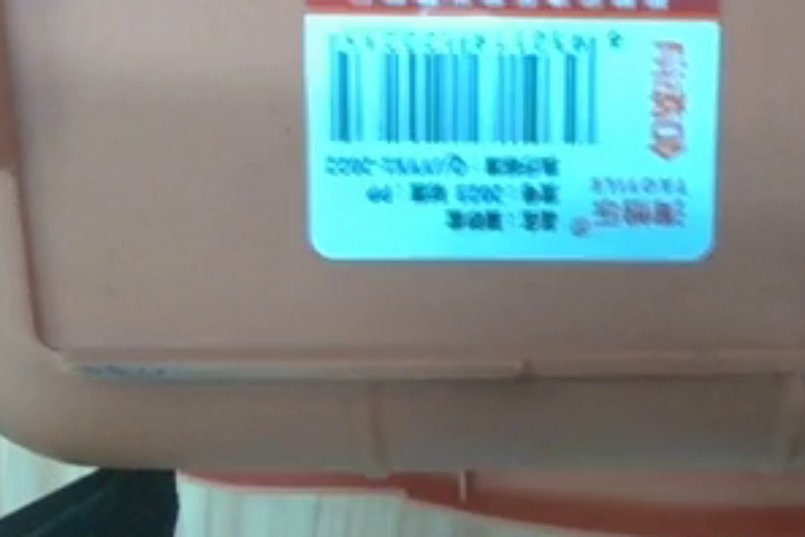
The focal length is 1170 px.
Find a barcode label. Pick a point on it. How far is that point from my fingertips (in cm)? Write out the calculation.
Where the fingertips would meet: at (504, 483), depth ~ 14.9 cm
Barcode label: at (486, 90), depth ~ 10.5 cm
Forward = object depth - fingertip depth = 10.5 - 14.9 = -4.4 cm
Right of the fingertips ~ 0.0 cm
Down from the fingertips ~ -4.1 cm
Total distance = sqrt(forward**2 + right**2 + down**2) = sqrt((-4.4)**2 + 0.0**2 + (-4.1)**2) = 6.0 cm
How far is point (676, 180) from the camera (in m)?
0.107
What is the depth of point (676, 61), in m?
0.104
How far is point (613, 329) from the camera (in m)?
0.110
